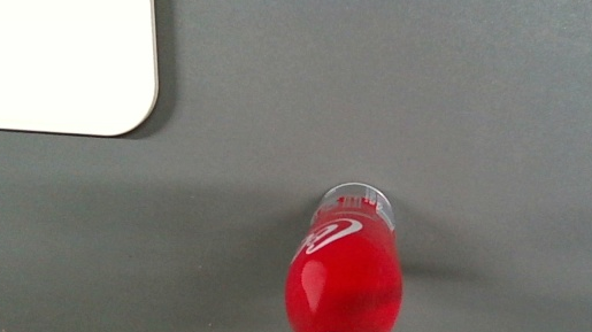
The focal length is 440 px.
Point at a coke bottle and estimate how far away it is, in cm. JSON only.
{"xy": [341, 269], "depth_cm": 17.8}
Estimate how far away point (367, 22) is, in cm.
26.6
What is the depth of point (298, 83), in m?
0.275
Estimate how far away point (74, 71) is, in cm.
27.4
